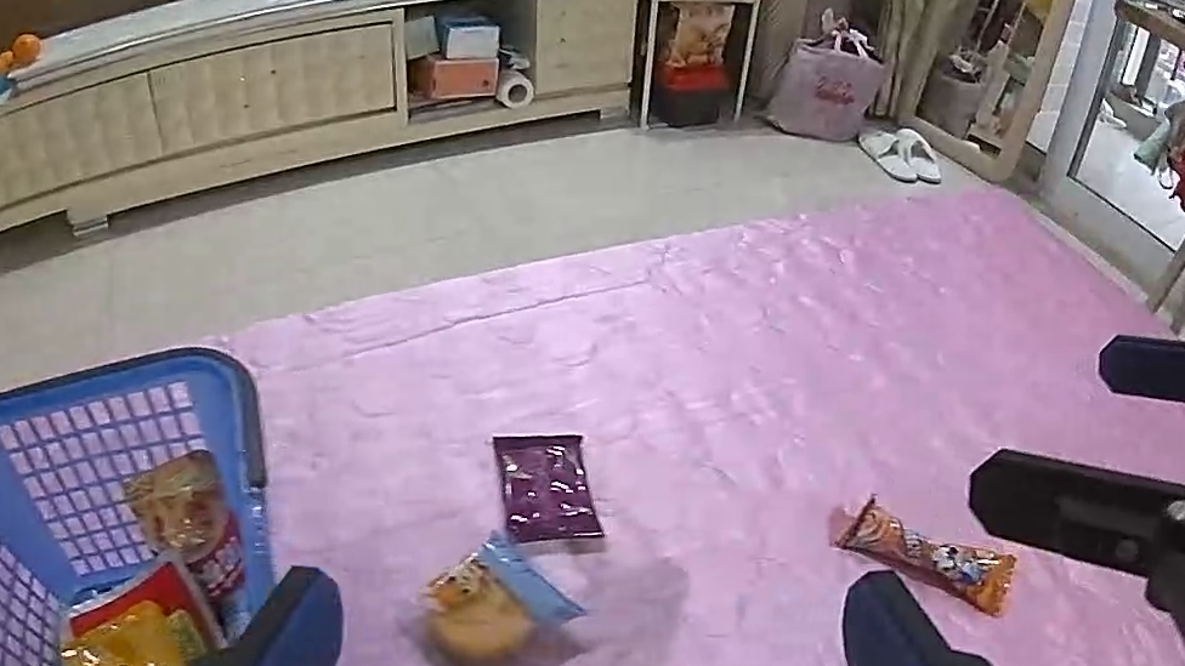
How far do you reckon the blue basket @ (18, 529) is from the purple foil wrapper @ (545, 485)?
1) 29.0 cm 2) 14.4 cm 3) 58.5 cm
1
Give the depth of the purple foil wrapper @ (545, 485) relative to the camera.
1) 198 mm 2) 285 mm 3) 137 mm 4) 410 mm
4
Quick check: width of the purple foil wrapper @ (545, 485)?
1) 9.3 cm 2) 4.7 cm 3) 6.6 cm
2
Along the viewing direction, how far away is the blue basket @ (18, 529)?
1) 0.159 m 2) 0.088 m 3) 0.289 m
3
